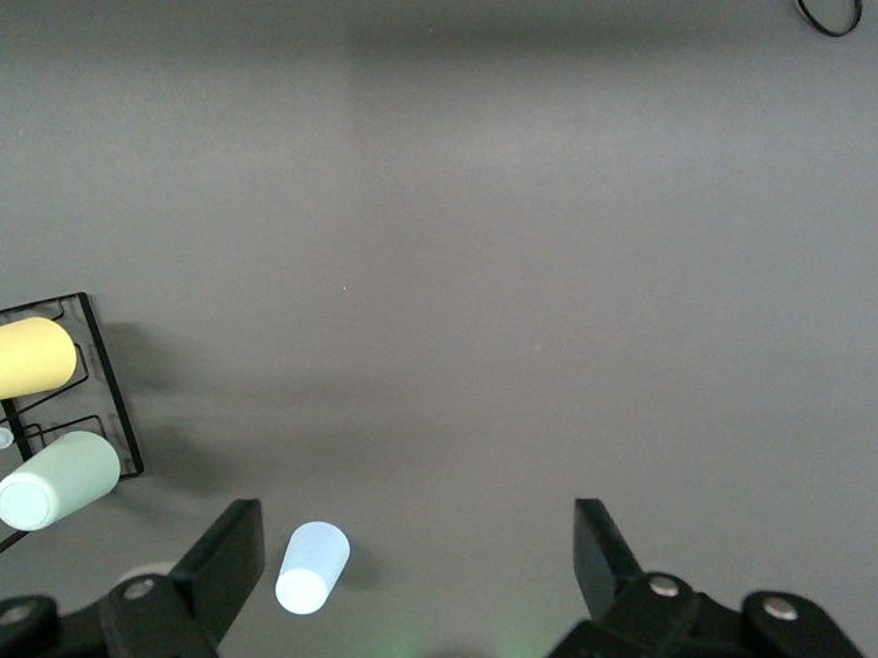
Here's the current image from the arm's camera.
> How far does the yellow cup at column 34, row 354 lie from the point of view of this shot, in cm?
That's 49.6 cm.
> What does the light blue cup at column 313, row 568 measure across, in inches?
2.7 in
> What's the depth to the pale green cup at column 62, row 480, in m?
0.492 m from the camera.
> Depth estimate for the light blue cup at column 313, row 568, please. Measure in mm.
It's roughly 583 mm from the lens.
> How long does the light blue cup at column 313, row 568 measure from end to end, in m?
I'd say 0.107 m.
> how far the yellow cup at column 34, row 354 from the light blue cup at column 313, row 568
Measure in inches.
I'd say 13.9 in.
